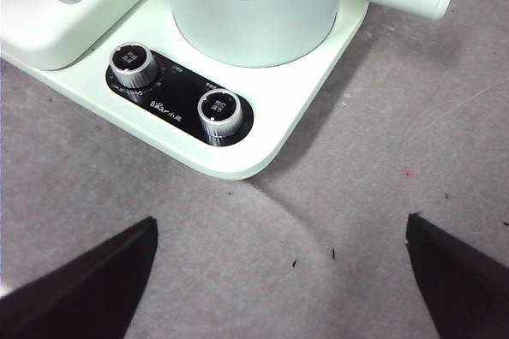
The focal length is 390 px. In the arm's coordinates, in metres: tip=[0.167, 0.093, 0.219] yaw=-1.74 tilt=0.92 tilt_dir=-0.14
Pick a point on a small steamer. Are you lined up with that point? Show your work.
Small steamer: at (249, 21)
Spot straight below the gripper: (286, 312)
Offset right in the image ≈ -0.028 m
Offset up in the image ≈ 0.182 m
Image right, in the arm's axes = (cos(yaw), sin(yaw)) = (cos(-1.74), sin(-1.74)) = (-0.168, -0.986)
Image up, in the arm's axes = (-sin(yaw), cos(yaw)) = (0.986, -0.168)
Move = offset right × image right + offset up × image up = -0.028 × (-0.168, -0.986) + 0.182 × (0.986, -0.168) = (0.184, -0.003) m
Goal = tip + move = (0.167, 0.093) + (0.184, -0.003) = (0.351, 0.090) m
Length of the move = √(0.184² + (-0.003)²) = 0.184 m
Lined up (within 0.02 m)? 0.184 ≥ 0.02, so no
